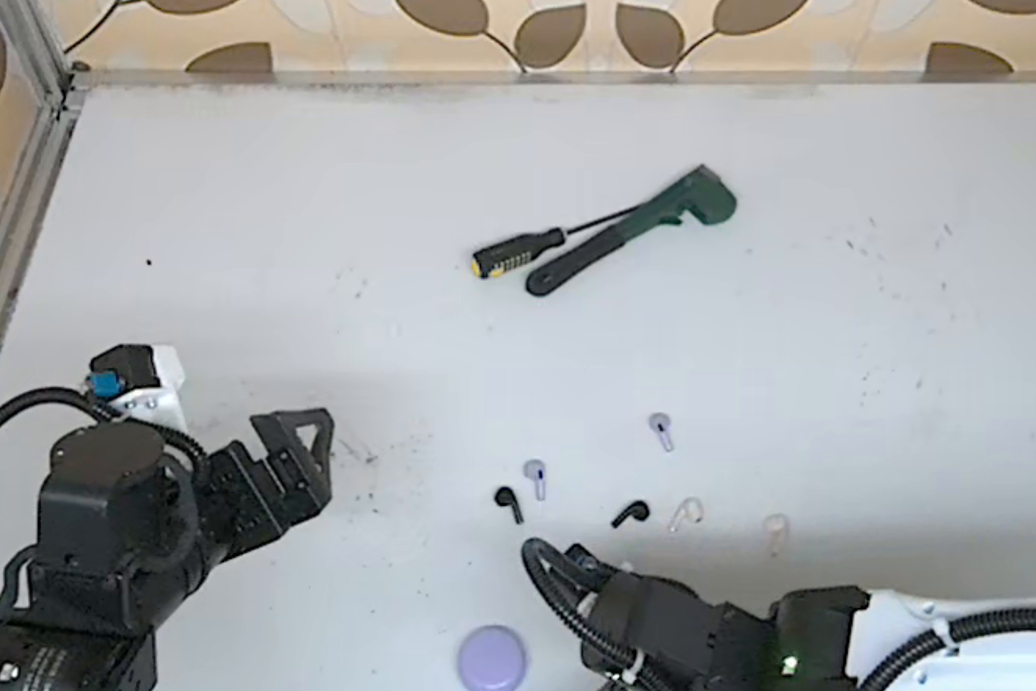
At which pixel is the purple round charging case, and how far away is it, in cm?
(492, 658), 84.0 cm
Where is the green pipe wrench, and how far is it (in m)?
(702, 196), 1.109 m
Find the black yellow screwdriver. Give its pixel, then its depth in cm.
(488, 264), 105.1 cm
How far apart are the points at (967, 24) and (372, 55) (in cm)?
62.7
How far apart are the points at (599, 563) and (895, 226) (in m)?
0.519
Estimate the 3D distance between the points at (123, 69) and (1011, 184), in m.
0.933
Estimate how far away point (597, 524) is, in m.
0.914
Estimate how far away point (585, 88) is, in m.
1.246
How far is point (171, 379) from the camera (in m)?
0.712
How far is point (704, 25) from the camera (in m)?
1.214
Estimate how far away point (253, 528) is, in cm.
69.0
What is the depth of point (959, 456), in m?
0.958
